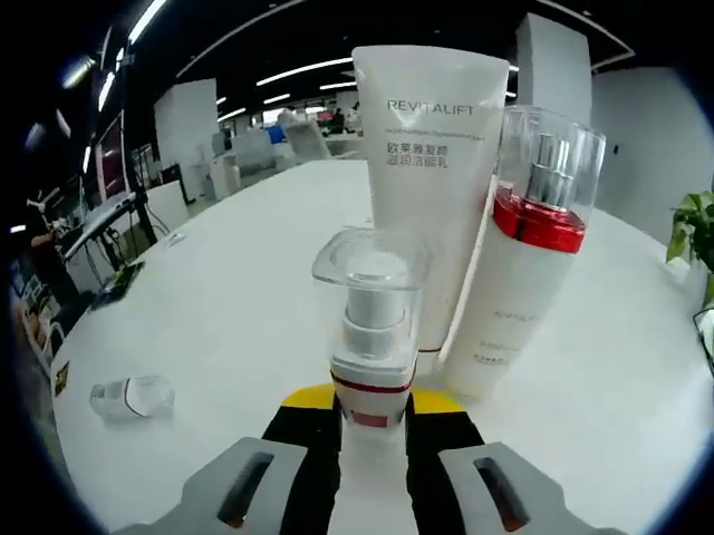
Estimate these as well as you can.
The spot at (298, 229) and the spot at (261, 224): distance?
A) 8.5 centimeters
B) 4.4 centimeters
A)
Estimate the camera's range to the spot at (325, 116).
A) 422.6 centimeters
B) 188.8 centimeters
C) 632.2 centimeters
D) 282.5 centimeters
A)
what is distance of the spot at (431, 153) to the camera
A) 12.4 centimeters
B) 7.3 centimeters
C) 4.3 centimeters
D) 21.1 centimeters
B)
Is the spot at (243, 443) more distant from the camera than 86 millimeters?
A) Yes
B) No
B)
